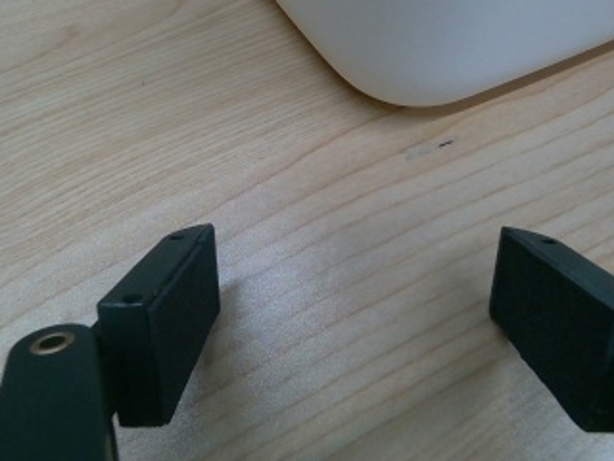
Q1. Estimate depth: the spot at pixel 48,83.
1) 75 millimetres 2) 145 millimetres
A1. 2) 145 millimetres

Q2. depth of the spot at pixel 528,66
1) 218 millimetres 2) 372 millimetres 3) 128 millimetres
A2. 3) 128 millimetres

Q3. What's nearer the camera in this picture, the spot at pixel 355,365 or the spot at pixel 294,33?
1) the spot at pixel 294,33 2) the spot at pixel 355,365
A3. 2) the spot at pixel 355,365

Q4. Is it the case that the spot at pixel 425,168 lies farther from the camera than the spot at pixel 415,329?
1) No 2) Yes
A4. 2) Yes

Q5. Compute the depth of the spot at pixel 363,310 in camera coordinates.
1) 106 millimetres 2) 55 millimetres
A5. 1) 106 millimetres

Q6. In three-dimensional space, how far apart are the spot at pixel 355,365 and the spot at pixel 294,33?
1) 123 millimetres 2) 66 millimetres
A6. 1) 123 millimetres

